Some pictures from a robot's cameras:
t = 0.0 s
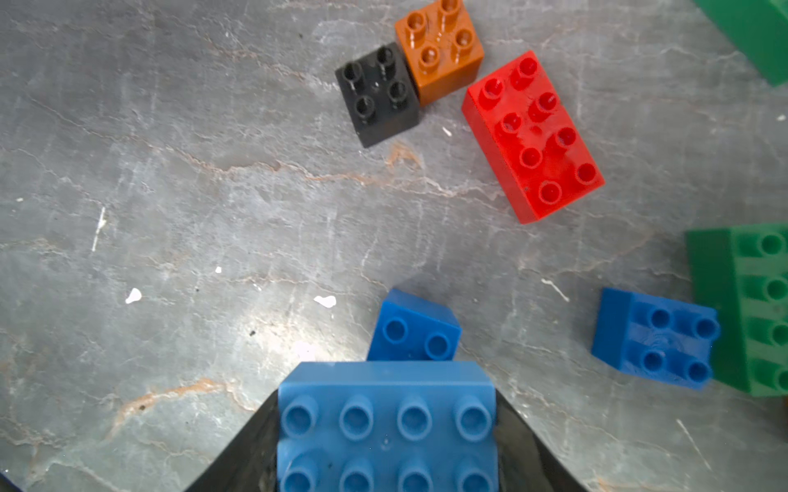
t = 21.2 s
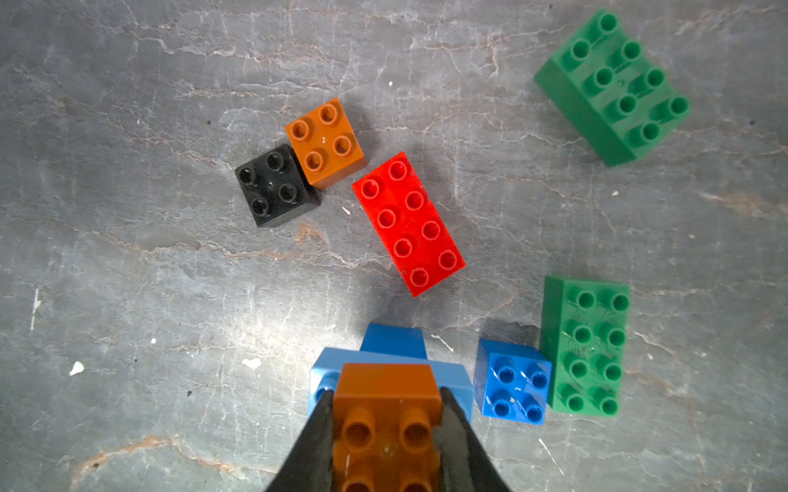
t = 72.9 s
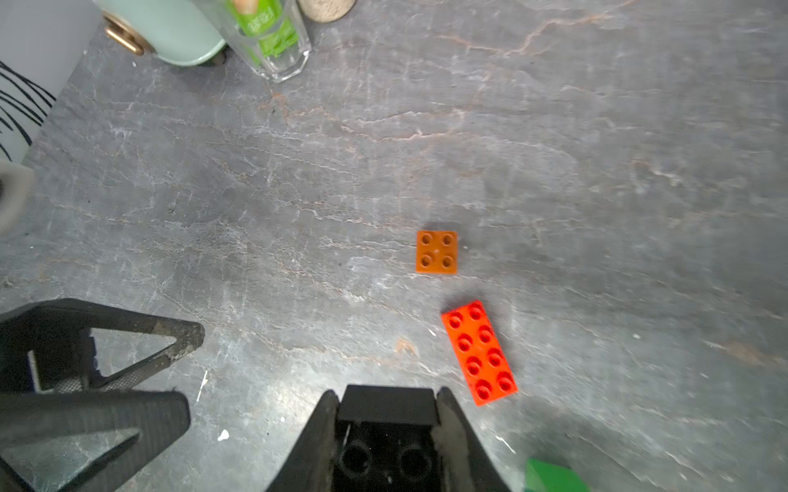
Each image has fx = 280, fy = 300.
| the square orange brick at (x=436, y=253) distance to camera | 8.5 inches |
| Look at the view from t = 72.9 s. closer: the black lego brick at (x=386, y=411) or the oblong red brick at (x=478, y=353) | the black lego brick |
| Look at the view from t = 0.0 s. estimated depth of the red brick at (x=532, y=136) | 4.7 inches |
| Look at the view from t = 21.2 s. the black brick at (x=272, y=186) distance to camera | 5.6 inches |
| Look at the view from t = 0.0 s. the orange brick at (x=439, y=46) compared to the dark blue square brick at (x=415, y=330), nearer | the dark blue square brick |
